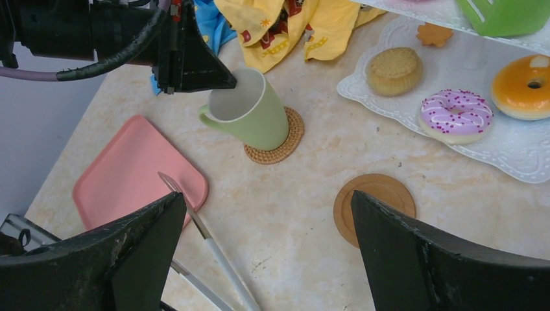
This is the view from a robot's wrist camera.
If paint floods the photo upward from the bottom, does the orange pastry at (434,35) stay clear of it longer than the purple donut?
Answer:
yes
For someone looking through this camera's viewfinder, is the purple donut on their left or right?
Answer:
right
With y measured upward from the image's bottom edge, is the y of the orange pastry less than the y of the purple donut?
Answer:
no
If the purple donut swapped spots with whatever lies at the centre of the frame, would the centre item head left or right?
Answer:
right
If you push the orange pastry sideways from its right side, as seen from the camera, does it move toward the gripper or away from the gripper?
Answer:
toward the gripper
During a right-to-left gripper sweep in the camera's view, is the orange pastry reached after or before the gripper's present spot?
Answer:
before
